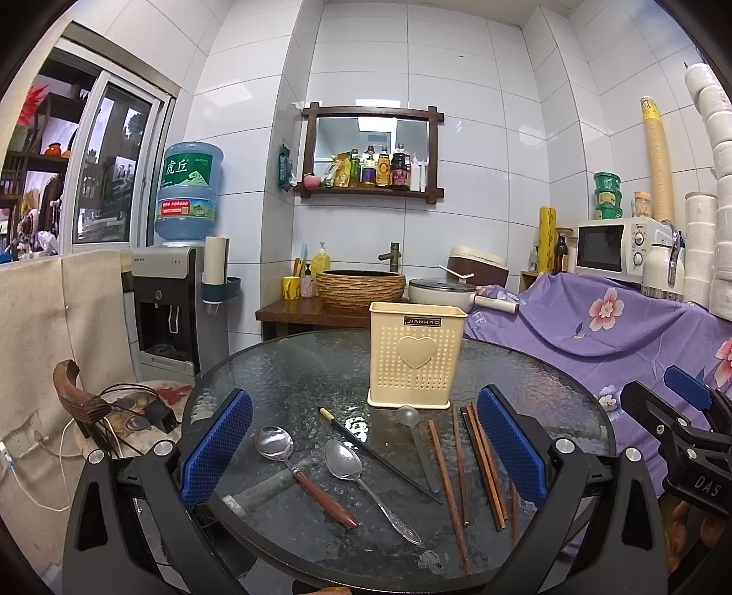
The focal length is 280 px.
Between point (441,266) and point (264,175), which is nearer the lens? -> Point (264,175) and point (441,266) differ in depth, and the closer of them is point (264,175).
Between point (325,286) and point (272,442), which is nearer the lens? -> Point (272,442) and point (325,286) differ in depth, and the closer of them is point (272,442).
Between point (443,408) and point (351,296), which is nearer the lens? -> Point (351,296) and point (443,408) differ in depth, and the closer of them is point (443,408).
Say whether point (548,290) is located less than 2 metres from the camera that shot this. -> Yes
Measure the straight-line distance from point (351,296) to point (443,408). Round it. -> A straight line from point (351,296) to point (443,408) would be 0.70 metres long.
